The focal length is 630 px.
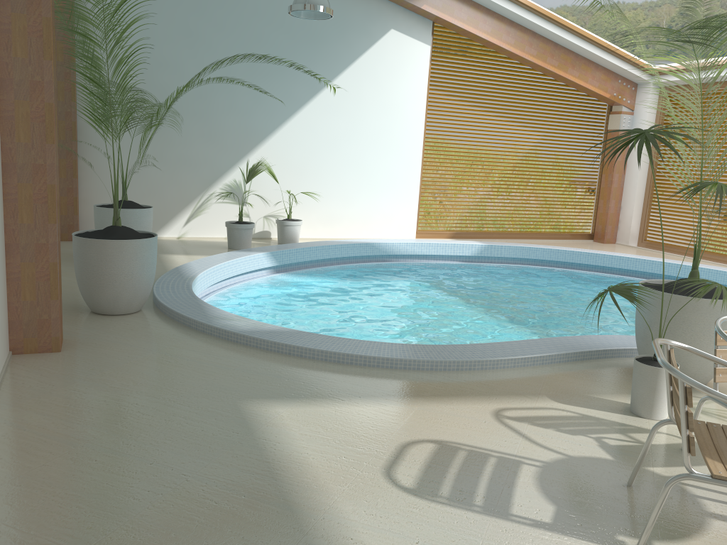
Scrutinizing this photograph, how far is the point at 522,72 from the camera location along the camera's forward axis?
464 inches

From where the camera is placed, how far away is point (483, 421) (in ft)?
11.5

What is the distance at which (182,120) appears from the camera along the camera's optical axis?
30.3ft

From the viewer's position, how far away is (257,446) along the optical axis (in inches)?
120

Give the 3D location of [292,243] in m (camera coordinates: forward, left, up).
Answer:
(9.60, 1.08, 0.45)

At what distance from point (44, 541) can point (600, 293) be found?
3.13 m

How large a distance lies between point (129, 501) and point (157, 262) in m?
5.31

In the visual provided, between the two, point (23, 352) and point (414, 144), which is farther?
point (414, 144)

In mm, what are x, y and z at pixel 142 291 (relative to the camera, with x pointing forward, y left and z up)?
(5176, 1818, -155)

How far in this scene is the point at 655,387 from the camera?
12.0ft

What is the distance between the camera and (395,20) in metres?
10.2

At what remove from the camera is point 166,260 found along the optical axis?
7.68m

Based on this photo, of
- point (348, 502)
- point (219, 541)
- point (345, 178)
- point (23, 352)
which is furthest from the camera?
point (345, 178)

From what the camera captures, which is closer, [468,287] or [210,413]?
[210,413]

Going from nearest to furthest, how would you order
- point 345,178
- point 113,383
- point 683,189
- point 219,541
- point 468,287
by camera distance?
1. point 219,541
2. point 683,189
3. point 113,383
4. point 468,287
5. point 345,178

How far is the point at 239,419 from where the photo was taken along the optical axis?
3346 mm

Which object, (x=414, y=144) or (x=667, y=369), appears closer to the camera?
(x=667, y=369)

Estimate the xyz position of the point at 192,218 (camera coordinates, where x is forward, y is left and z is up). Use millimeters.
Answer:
(9543, 2588, 823)

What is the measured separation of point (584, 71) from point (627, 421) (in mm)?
9289

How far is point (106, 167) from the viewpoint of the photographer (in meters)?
8.95

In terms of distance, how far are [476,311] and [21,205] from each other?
4.82m

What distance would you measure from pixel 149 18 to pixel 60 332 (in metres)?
6.12

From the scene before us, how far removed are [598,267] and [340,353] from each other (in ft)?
24.2
